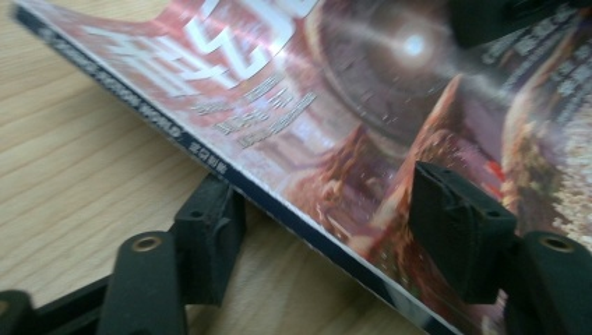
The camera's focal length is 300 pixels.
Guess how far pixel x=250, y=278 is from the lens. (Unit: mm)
Approx. 98 mm.

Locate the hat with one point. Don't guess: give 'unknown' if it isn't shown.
unknown

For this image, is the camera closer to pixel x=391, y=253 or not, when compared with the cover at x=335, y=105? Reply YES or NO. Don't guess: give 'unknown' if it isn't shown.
YES.

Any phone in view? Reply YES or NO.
NO.

